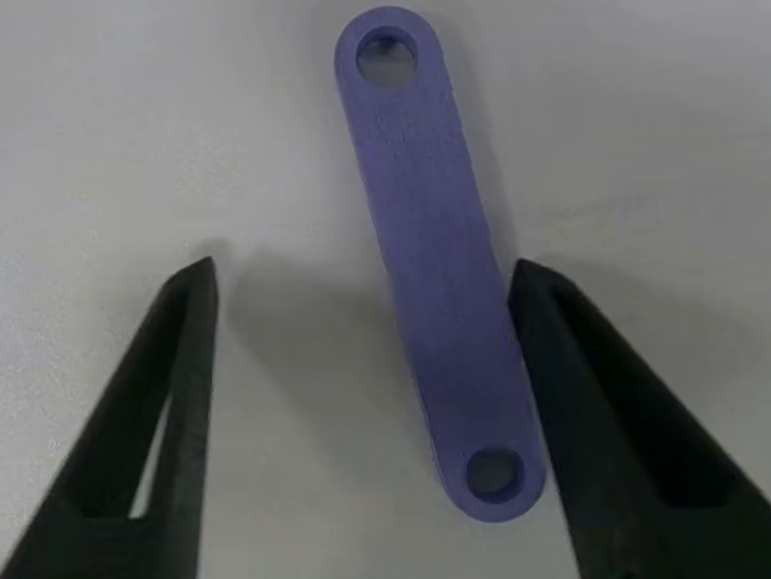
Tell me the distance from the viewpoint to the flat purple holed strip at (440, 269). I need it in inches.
4.9
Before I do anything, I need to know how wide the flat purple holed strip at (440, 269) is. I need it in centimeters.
1.8
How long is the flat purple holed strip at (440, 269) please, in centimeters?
8.9
